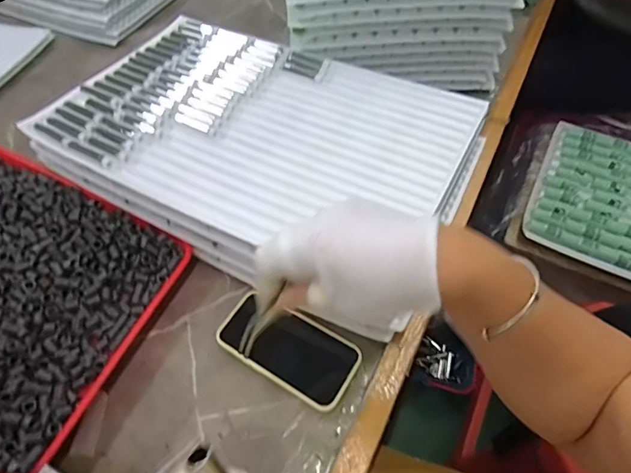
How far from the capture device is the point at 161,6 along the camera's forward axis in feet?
3.069

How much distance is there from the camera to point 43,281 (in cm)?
47.5

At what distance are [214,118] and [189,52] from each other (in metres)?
0.160

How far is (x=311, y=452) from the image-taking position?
416mm

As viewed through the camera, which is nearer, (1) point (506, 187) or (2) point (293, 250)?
(2) point (293, 250)

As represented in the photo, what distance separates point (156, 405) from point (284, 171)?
0.947ft

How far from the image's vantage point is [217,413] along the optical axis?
17.37 inches

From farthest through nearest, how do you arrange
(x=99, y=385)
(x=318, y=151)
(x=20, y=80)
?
(x=20, y=80) → (x=318, y=151) → (x=99, y=385)

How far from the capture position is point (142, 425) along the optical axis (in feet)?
1.436

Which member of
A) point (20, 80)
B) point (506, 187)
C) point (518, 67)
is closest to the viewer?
point (518, 67)

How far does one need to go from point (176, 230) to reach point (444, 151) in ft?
1.080

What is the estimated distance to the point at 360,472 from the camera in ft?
1.262

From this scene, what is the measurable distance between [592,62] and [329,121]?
74.3cm

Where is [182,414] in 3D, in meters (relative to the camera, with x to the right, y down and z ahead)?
(-0.137, 0.182, 0.442)

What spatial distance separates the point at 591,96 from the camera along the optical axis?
997 mm

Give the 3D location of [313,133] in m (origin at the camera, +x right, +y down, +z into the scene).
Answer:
(-0.003, -0.127, 0.537)

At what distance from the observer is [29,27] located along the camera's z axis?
866 millimetres

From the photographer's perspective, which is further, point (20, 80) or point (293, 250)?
point (20, 80)

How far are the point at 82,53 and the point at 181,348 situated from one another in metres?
0.687

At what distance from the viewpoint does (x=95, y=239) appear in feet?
1.671

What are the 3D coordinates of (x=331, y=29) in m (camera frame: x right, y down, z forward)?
(0.023, -0.299, 0.630)

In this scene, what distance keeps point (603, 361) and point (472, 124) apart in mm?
324

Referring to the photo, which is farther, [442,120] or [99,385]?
[442,120]
